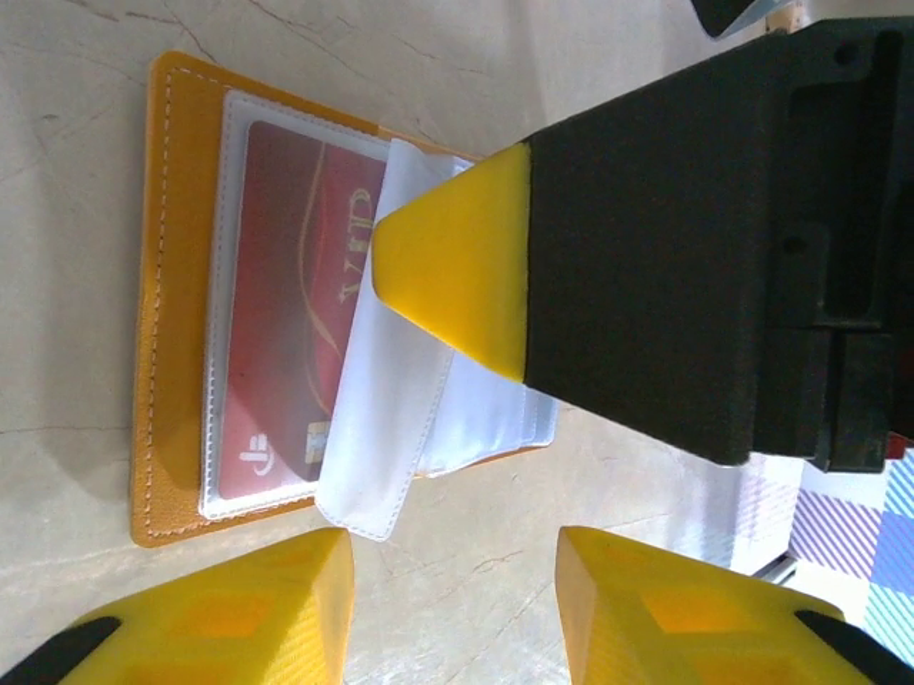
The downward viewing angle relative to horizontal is 42°.
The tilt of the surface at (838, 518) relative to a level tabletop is 88°.
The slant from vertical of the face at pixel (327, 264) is 88°.
